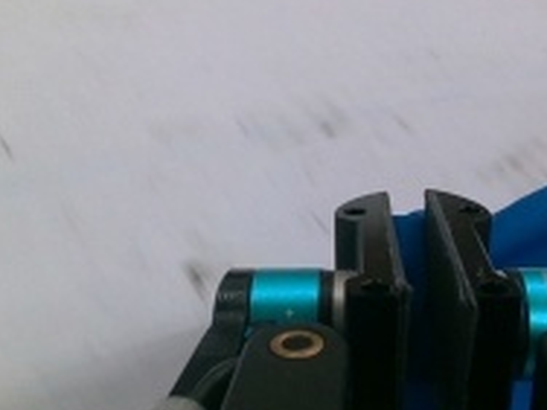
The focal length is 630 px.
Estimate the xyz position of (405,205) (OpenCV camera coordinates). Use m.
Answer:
(0.042, 0.000, 0.197)

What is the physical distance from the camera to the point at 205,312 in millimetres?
151

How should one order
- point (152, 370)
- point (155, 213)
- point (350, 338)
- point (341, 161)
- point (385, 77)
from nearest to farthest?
point (350, 338), point (152, 370), point (155, 213), point (341, 161), point (385, 77)

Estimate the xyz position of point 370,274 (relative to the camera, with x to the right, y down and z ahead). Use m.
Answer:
(0.014, 0.010, 0.088)

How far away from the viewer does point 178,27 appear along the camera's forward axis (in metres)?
0.221

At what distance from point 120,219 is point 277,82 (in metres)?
0.082

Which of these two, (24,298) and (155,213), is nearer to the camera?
(24,298)

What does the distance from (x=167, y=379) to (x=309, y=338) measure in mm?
73

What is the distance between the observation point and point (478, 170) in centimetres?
22.1

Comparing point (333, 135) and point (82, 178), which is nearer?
point (82, 178)

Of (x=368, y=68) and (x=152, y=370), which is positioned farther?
(x=368, y=68)

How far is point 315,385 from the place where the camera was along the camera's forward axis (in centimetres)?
6.5

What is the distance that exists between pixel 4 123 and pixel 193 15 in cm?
8.3

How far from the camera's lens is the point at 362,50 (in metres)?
0.249

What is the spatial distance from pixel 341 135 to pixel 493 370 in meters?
0.137

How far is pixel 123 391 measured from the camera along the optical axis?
13.3 centimetres

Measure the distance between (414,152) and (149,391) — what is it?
12.5 centimetres

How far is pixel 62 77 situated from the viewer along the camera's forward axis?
189 mm

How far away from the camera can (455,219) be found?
10.1 centimetres

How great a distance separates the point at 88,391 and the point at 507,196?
0.153 metres

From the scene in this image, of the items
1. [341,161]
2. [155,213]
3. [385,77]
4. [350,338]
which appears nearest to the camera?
[350,338]

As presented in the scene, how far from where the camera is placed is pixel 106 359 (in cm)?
13.7

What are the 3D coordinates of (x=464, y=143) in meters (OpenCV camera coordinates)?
(0.071, -0.023, 0.229)
